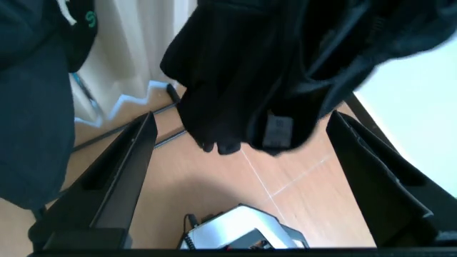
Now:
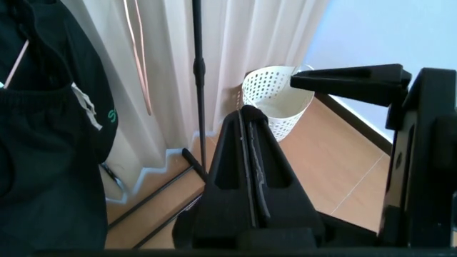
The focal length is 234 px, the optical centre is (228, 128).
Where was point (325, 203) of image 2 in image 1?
[298, 164]
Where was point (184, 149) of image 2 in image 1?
[169, 85]
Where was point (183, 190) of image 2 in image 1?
[162, 125]
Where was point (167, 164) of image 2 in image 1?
[148, 96]
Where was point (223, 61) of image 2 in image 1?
out of view
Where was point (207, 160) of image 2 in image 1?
hidden
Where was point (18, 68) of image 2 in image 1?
out of view
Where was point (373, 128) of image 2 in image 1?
[362, 103]
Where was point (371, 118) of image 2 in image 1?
[364, 93]
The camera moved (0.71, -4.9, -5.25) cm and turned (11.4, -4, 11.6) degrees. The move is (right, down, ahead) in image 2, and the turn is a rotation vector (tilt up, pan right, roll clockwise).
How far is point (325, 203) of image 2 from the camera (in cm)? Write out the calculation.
Same point in image 1: (298, 164)
Lens distortion: small
Without the rotation = (298, 164) rotated by (-11.4, 4, -11.6) degrees = (331, 197)
Shift in x = 331 - 325 = 6 px, too small to triangulate
Depth ≈ 125.9 cm
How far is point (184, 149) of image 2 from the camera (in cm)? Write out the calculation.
Same point in image 1: (169, 85)
Lens distortion: small
Without the rotation = (169, 85) rotated by (-11.4, 4, -11.6) degrees = (184, 143)
Shift in y = 143 - 149 = -6 px, too small to triangulate
Depth ≈ 138.0 cm
